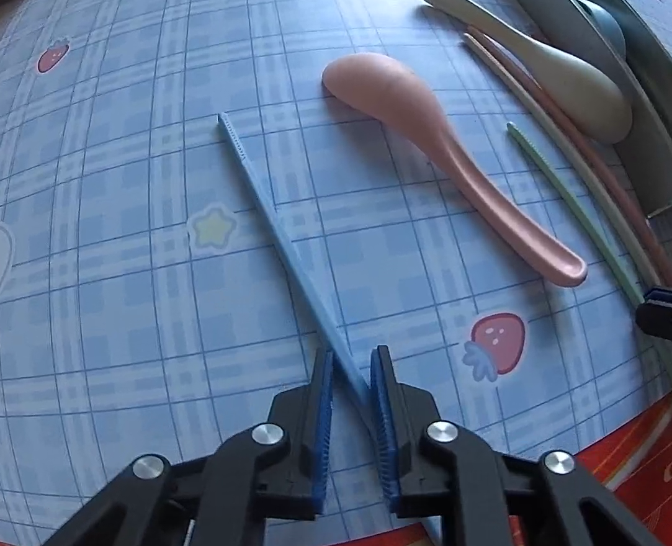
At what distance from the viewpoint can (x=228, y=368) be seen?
12.7 cm

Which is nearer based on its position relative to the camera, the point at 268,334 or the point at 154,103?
the point at 268,334

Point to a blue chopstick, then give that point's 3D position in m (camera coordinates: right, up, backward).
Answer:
[280, 230], at (-0.021, 0.016, -0.141)

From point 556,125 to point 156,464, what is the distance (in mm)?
224

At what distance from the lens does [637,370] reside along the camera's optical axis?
5.45 inches

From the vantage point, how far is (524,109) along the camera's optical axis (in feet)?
0.564

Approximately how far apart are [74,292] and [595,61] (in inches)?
11.49

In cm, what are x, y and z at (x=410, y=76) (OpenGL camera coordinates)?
(3.1, 8.3, -14.5)

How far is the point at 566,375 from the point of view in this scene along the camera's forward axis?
136 mm

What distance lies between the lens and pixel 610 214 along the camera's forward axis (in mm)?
157

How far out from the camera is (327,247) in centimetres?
14.2

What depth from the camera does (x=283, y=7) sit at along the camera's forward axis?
6.99 inches

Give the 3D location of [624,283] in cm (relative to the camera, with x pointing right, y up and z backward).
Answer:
(14.1, -0.5, -14.9)

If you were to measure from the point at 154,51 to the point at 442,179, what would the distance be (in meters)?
0.163

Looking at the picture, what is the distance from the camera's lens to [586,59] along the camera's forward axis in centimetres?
16.8

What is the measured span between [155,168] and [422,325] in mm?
125

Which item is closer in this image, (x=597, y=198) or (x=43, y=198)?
(x=43, y=198)
